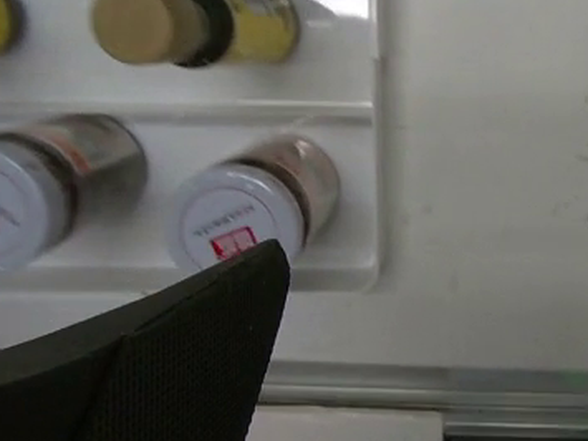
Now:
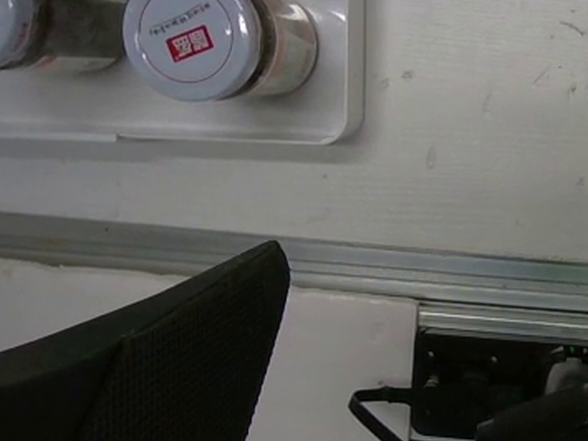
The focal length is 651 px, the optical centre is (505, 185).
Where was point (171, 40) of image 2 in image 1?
[215, 240]
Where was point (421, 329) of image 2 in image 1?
[447, 438]
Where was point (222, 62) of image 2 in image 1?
hidden
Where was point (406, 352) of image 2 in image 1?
out of view
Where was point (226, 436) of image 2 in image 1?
on the gripper
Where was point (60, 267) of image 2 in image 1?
hidden
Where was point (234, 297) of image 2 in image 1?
on the gripper
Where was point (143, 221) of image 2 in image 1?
hidden
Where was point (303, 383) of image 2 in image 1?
out of view
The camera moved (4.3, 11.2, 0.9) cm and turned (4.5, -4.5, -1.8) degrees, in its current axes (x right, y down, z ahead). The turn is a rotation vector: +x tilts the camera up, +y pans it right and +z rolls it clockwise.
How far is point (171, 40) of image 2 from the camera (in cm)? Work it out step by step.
Same point in image 1: (215, 240)
Lens distortion: small
Corrected for the turn = (215, 240) rotated by (-4.5, 4.5, 1.8) degrees = (270, 281)
Shift in y = 281 - 40 = 241 px
Pixels from centre = 281 - 185 = 96 px
Depth = (focal length * move down - pixels from centre * move ahead) / shift = (651 * 11.2 - 96 * 0.9) / 241 = (7291.2 - 86.4) / 241 = 7204.8 / 241 = 29.9 cm
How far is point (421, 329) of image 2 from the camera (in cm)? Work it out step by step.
Same point in image 1: (447, 438)
Lens distortion: small
Corrected for the turn = (447, 438) rotated by (-4.5, 4.5, 1.8) degrees = (488, 496)
Shift in y = 496 - 329 = 167 px
Pixels from centre = 496 - 185 = 311 px
Depth = (focal length * move down - pixels from centre * move ahead) / shift = (651 * 11.2 - 311 * 0.9) / 167 = (7291.2 - 279.9) / 167 = 7011.3 / 167 = 42.0 cm
